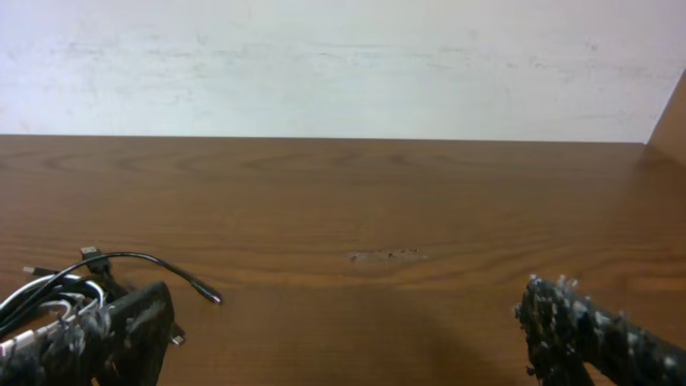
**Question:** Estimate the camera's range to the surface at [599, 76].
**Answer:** About 54.9 cm.

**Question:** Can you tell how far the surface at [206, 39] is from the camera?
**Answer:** Roughly 52.3 cm.

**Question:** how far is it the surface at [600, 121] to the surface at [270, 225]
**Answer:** I get 58.1 cm.

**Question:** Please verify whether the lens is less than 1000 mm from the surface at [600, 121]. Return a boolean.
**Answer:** true

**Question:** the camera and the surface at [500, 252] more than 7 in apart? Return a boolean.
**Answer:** true

